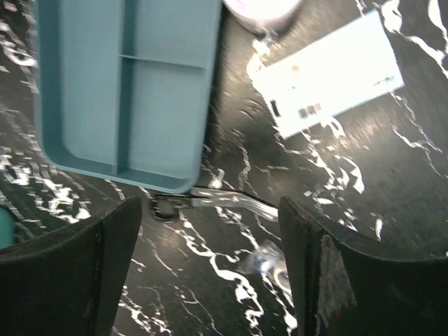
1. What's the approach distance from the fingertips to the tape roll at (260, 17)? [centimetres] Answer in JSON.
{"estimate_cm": 11.0}
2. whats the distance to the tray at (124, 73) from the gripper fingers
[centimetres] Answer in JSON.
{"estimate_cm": 15.5}
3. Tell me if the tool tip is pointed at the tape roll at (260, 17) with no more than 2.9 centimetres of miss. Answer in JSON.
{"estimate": false}
